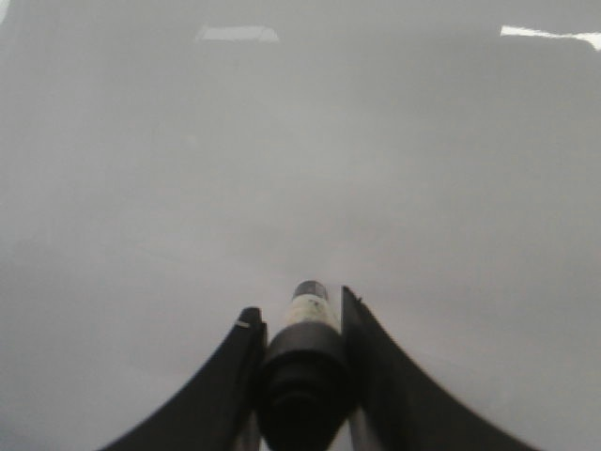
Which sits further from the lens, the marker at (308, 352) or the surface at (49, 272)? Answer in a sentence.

Of the surface at (49, 272) and the marker at (308, 352), the camera is farther from the surface at (49, 272).

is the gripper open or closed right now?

closed around something

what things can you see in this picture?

a dark gripper, a marker-like object with a black end, and a big pale grey-white surface.

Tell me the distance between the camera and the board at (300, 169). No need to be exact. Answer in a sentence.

Looking through the camera, the board at (300, 169) is about 22 cm away.

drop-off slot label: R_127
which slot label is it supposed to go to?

it should go to R_127.

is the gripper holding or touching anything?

yes, it's holding a marker-like object with a black end.

